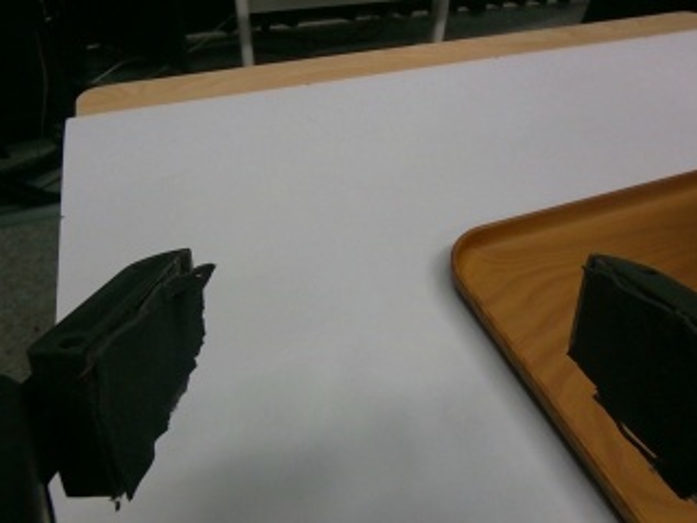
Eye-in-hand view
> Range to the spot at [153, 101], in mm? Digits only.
428
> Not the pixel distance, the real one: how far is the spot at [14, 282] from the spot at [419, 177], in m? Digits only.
1.127
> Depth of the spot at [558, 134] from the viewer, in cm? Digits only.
37.7
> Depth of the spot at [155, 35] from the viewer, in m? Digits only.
1.580
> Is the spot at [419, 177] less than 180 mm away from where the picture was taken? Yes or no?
no
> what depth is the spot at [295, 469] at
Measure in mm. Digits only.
188
